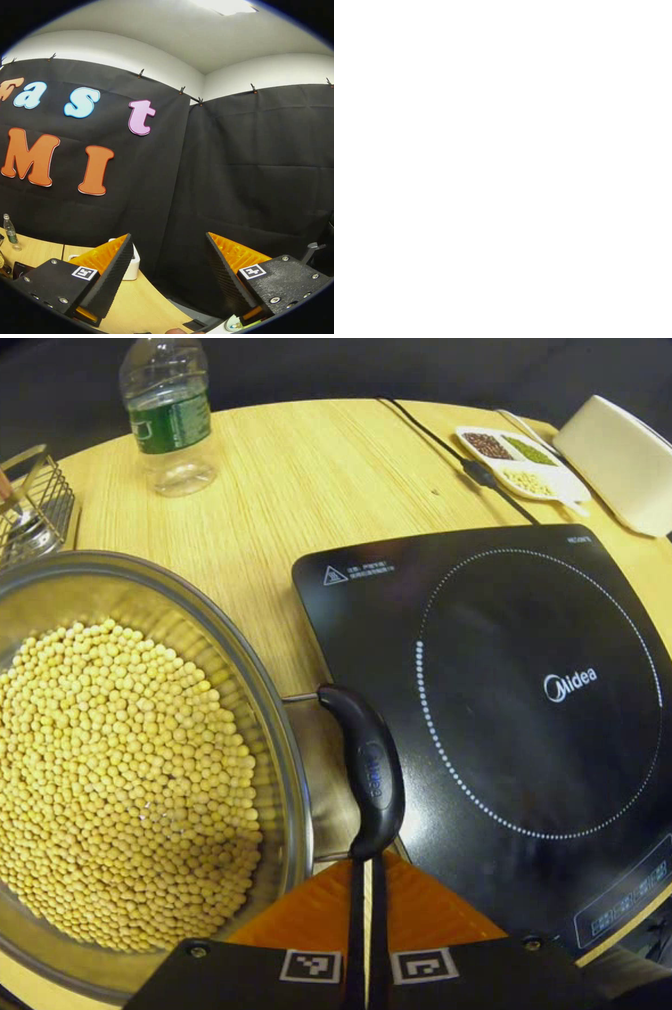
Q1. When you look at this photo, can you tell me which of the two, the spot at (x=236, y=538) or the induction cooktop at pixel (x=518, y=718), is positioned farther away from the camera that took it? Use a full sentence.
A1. Of the two, the spot at (x=236, y=538) and the induction cooktop at pixel (x=518, y=718), the farther is the spot at (x=236, y=538).

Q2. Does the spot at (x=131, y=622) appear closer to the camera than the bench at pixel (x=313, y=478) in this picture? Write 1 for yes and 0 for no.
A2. 1

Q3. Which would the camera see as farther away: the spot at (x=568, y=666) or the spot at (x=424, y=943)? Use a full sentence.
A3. Looking at the spot at (x=568, y=666) and the spot at (x=424, y=943), the one further back is the spot at (x=568, y=666).

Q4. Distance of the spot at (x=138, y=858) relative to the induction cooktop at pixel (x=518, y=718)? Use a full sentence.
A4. The induction cooktop at pixel (x=518, y=718) and the spot at (x=138, y=858) are 0.213m apart.

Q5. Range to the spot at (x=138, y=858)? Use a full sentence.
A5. Relative to the camera, the spot at (x=138, y=858) sits at a depth of 0.150m.

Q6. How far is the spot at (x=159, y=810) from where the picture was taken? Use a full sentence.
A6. The camera sees the spot at (x=159, y=810) at a depth of 0.162m.

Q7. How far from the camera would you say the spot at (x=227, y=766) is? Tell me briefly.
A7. The spot at (x=227, y=766) is at a depth of 0.174m.

